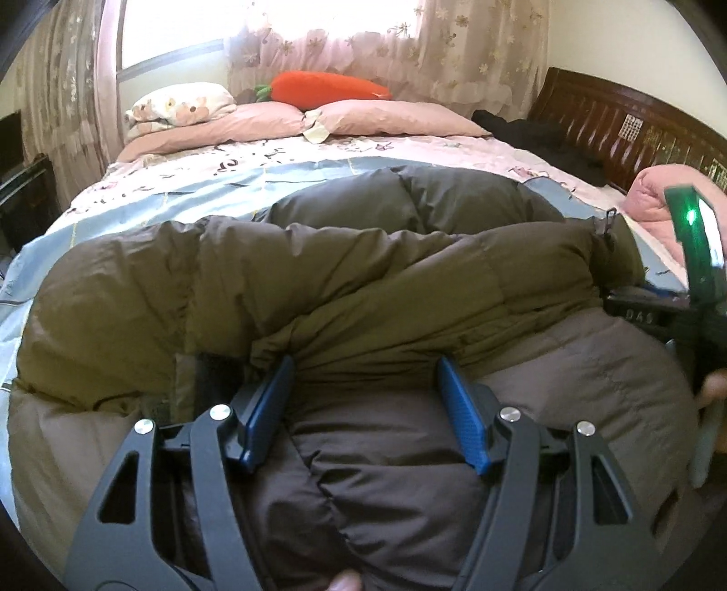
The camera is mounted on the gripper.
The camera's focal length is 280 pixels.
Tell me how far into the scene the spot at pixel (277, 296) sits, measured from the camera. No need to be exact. Approx. 0.10 m
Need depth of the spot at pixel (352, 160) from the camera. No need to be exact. Approx. 0.47 m
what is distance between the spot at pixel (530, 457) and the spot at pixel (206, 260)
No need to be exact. Approx. 0.12 m
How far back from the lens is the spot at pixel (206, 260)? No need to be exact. Approx. 0.10 m
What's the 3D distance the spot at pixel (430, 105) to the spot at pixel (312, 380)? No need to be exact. Approx. 1.18 m
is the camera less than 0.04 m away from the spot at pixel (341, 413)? Nope
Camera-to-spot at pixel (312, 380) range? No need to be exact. Approx. 0.10 m
